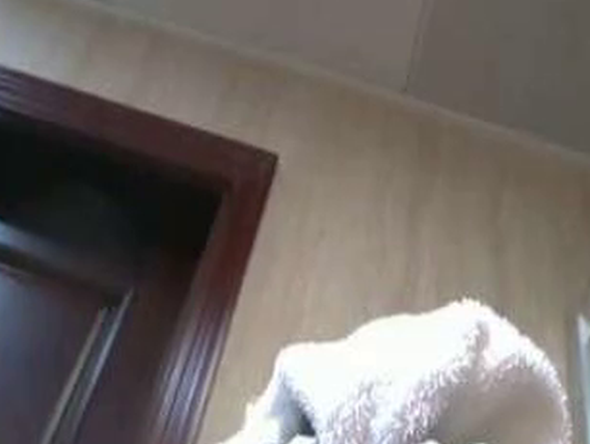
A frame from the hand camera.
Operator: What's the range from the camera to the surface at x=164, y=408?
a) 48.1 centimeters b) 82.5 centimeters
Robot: b
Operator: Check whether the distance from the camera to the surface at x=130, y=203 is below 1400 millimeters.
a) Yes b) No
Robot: a
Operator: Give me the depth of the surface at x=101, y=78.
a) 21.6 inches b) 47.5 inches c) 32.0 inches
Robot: b
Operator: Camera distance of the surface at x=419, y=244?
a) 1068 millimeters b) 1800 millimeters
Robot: a
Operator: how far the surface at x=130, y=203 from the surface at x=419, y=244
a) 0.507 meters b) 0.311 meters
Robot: a
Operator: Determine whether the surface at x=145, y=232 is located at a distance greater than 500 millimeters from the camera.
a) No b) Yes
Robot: b
